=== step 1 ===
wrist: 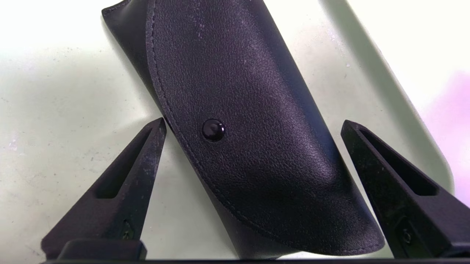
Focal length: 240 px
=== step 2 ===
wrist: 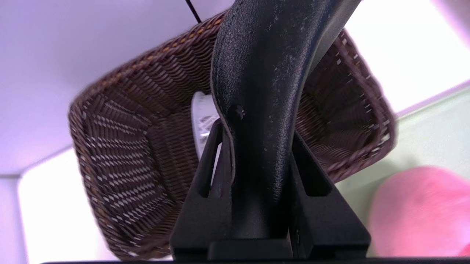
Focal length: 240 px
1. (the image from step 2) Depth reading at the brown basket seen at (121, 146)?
Approximately 30.1 cm.
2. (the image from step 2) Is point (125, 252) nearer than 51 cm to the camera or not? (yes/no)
Yes.
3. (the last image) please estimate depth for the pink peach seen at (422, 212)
Approximately 19.8 cm.
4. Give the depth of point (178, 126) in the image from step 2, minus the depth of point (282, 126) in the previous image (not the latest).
25.1 cm.
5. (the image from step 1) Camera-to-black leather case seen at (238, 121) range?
Approximately 9.4 cm.
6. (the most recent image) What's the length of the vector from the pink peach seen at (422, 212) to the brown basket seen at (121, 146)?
Approximately 32.4 cm.
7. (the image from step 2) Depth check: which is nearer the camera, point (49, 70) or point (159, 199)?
Point (49, 70).
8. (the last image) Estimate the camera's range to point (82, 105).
Approximately 26.2 cm.
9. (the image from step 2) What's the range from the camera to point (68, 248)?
Approximately 35.8 cm.
